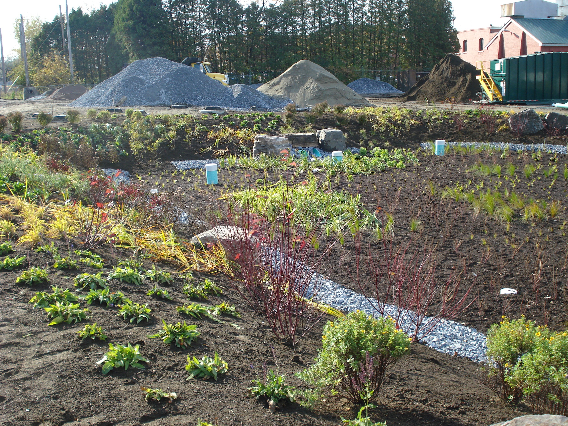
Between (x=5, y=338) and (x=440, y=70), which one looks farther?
(x=440, y=70)

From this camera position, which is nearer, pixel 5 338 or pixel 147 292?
pixel 5 338

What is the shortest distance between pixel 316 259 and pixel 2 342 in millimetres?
3144

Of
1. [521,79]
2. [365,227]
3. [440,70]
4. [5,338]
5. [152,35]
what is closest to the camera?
[5,338]

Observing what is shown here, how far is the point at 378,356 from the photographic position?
7.41ft

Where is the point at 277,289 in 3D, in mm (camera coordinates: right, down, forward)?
(-48, 535, 2971)

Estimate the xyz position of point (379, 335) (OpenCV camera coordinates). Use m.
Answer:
(0.49, 0.63, 2.17)

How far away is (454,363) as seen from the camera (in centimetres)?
319

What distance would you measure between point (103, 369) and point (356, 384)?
1.35 meters

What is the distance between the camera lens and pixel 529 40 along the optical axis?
102ft

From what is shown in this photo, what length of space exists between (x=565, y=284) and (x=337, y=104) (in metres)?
15.1

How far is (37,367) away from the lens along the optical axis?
7.14ft

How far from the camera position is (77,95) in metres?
25.0

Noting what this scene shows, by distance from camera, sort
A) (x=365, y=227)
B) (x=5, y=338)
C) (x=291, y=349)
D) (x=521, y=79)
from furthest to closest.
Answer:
(x=521, y=79), (x=365, y=227), (x=291, y=349), (x=5, y=338)

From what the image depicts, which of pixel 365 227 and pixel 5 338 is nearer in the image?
pixel 5 338

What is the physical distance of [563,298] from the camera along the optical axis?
153 inches

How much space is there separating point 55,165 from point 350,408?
655cm

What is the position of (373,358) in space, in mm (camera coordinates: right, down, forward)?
(472, 769, 2230)

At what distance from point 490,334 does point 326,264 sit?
2236 mm

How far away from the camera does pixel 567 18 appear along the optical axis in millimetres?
33312

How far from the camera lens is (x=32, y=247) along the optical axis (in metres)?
3.76

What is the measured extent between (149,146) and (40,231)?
6.70 m

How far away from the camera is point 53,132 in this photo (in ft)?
33.6
